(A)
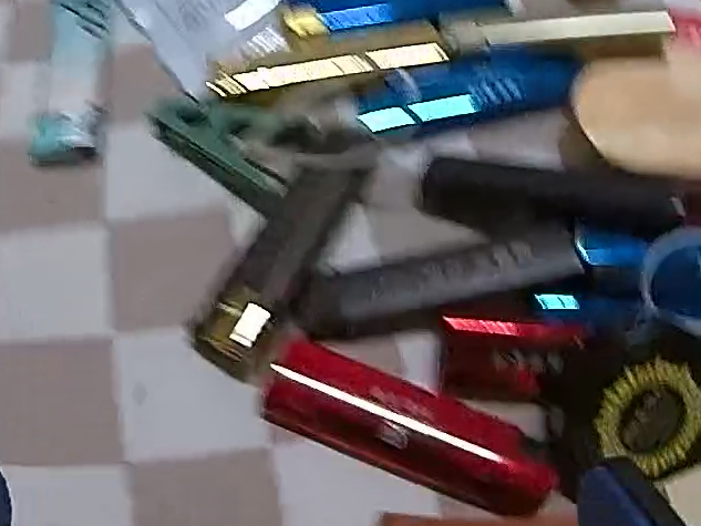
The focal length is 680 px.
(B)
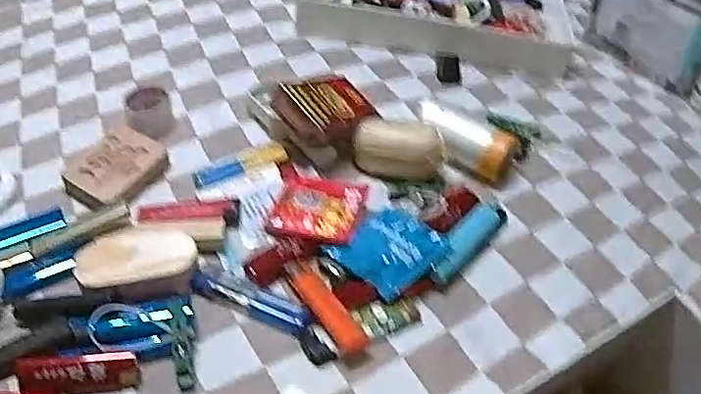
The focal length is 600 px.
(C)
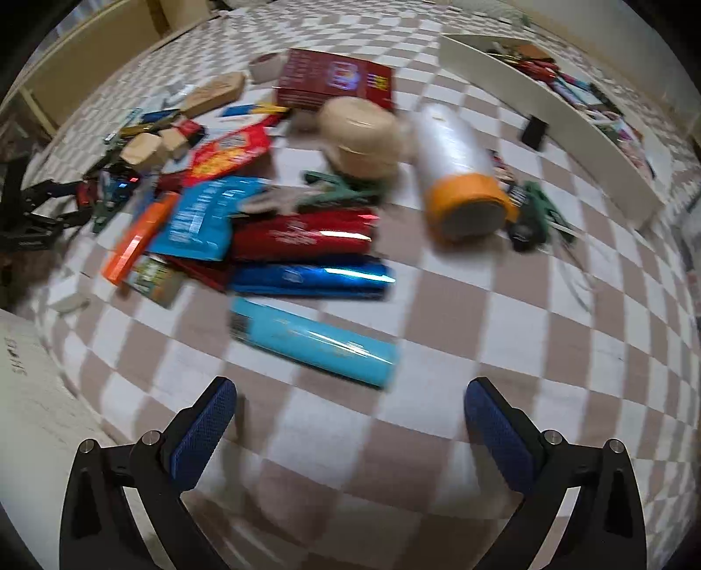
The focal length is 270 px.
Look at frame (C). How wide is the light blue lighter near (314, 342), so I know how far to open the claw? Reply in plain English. The light blue lighter near (314, 342): about 0.021 meters.
